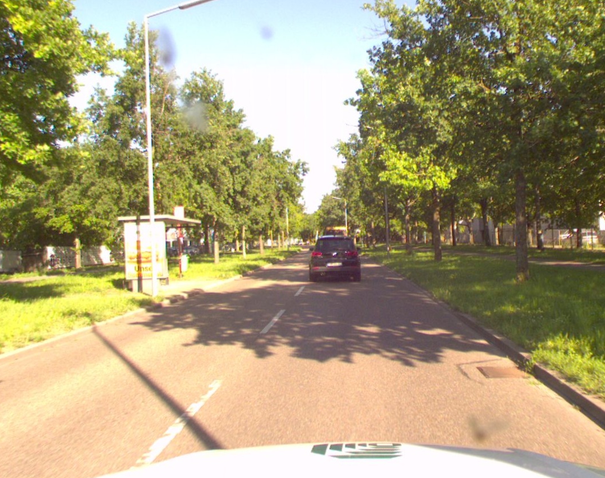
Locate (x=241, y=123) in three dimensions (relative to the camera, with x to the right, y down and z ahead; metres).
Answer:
(-3.53, -6.84, 33.58)

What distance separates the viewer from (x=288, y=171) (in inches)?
2193

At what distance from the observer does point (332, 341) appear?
27.1 feet

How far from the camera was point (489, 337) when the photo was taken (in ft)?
26.3

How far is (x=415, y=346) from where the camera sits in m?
7.66

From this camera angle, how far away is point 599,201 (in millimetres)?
34846

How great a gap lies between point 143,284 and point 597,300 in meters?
14.0

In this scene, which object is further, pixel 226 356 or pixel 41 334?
pixel 41 334

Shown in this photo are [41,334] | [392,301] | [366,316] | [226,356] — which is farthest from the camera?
[392,301]

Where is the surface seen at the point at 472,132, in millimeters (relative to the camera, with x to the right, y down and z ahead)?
(4799, -2936, 15050)

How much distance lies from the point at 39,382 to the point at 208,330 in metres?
3.35

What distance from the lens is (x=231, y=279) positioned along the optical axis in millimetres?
24373

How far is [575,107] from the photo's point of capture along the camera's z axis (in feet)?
38.2

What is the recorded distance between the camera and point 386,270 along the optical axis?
1033 inches

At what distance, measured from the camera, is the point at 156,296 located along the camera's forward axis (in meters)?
16.8

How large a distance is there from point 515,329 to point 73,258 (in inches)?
1699

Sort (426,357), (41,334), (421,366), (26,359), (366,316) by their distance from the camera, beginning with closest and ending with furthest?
(421,366)
(426,357)
(26,359)
(41,334)
(366,316)

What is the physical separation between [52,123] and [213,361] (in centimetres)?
642

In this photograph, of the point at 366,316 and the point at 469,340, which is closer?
the point at 469,340

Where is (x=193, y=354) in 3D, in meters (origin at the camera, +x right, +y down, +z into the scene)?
(-1.48, 1.59, 7.85)

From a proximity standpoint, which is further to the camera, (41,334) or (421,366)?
(41,334)

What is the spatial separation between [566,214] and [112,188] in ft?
100.0

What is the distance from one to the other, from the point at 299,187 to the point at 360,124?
92.9 ft
